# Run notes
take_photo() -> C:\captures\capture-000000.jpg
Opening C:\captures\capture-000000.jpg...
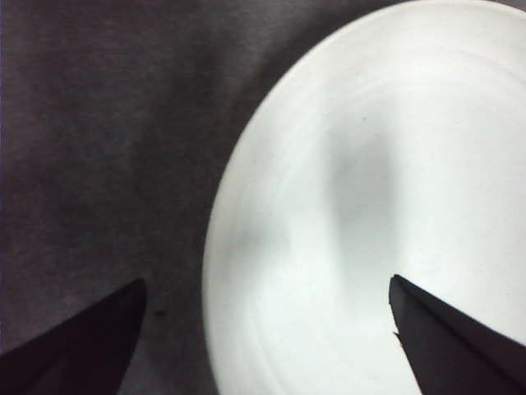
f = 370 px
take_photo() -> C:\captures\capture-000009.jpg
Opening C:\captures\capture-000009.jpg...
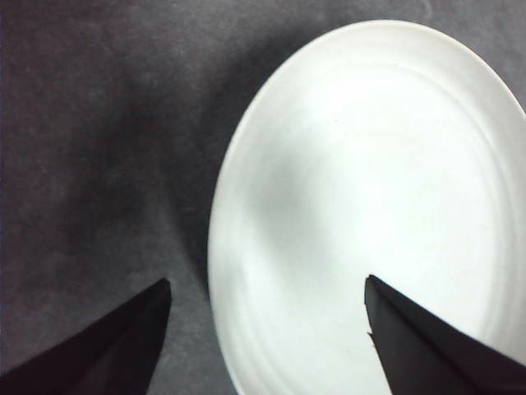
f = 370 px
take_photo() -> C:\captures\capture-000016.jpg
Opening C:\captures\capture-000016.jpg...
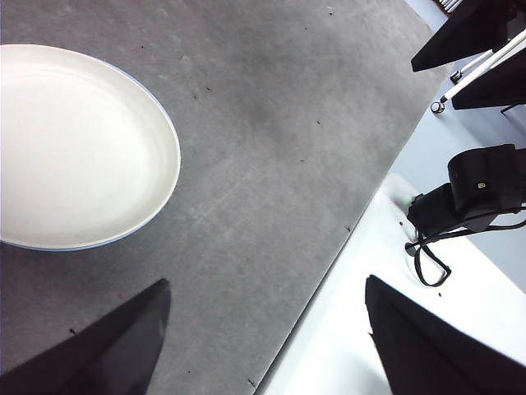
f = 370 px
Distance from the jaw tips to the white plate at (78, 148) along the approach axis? 22.5 cm
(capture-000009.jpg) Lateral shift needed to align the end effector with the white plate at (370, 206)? right 5.1 cm
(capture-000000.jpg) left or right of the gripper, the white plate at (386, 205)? right
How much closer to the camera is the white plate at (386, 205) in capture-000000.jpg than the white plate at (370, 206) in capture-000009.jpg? 3.9 cm
